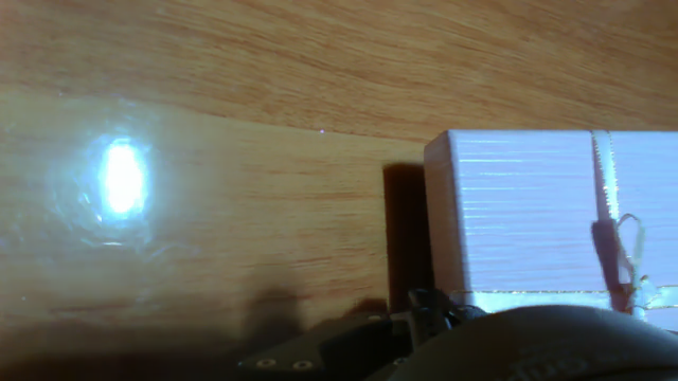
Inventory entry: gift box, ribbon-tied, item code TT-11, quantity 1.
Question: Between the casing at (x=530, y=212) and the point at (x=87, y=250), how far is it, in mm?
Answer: Just about 161 mm.

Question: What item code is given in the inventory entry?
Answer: TT-11

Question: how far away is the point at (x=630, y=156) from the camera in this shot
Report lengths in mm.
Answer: That's 190 mm.

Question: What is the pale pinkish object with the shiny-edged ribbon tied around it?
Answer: It is a box wrapped up like a gift.

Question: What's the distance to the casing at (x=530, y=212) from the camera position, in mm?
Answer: The casing at (x=530, y=212) sits about 173 mm away.

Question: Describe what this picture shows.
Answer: A pale pinkish box tied with ribbon sits on a shiny wood-grain surface, with dark gripper parts along the bottom edge and a bright light reflection on the left.

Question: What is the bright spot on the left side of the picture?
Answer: It is the reflection of a light on the glossy surface.

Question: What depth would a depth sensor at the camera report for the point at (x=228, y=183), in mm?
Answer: Around 204 mm.

